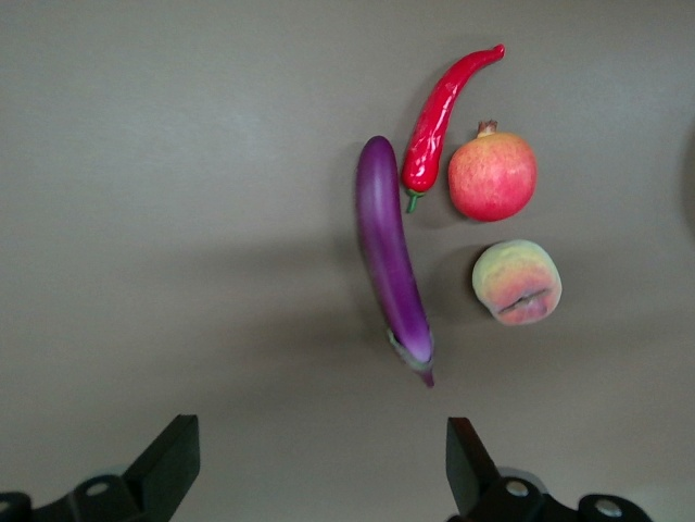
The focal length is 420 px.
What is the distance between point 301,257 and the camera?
400mm

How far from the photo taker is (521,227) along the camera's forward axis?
0.439 meters

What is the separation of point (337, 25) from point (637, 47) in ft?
1.019

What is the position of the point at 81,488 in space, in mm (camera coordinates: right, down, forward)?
(-66, 55, 103)

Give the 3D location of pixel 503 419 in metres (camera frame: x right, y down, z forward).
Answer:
(0.173, 0.174, 0.474)

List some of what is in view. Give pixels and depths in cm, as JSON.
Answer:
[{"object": "purple eggplant", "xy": [392, 259], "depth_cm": 38.6}]

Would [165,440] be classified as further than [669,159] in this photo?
No

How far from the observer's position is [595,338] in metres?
0.480

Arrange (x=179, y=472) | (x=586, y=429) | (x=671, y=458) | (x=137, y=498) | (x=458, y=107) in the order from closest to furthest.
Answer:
(x=137, y=498)
(x=179, y=472)
(x=458, y=107)
(x=586, y=429)
(x=671, y=458)

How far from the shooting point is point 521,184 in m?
0.365

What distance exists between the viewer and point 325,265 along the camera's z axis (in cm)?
40.6

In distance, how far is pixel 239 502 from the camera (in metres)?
0.422

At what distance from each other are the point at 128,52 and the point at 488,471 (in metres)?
0.393

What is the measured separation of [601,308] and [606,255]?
0.061 metres

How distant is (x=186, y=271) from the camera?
38.0cm

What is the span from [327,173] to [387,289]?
0.401 feet

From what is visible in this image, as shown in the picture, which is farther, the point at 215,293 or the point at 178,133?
the point at 215,293

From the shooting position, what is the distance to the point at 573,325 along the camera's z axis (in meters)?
0.471
